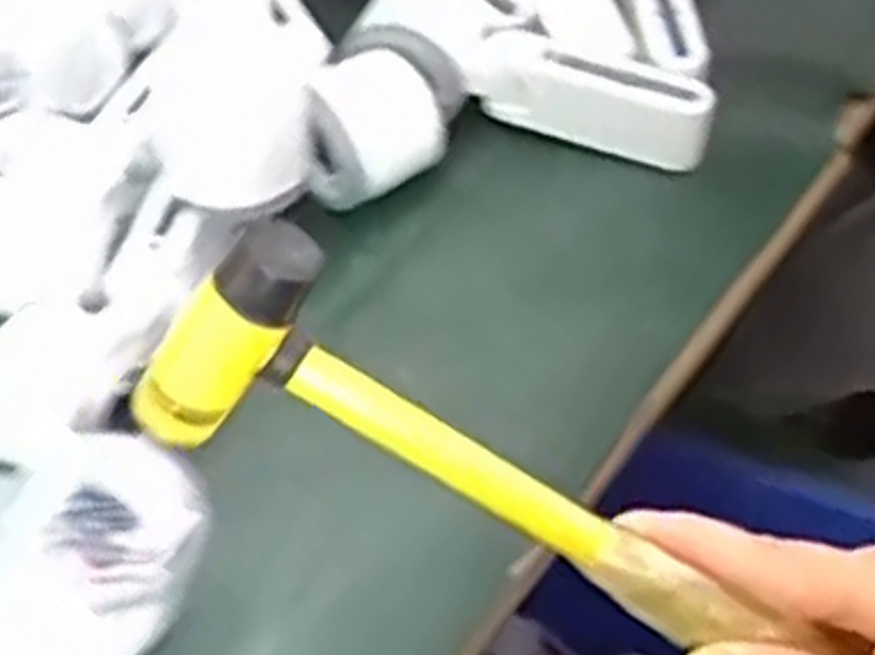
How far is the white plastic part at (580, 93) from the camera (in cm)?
58.6
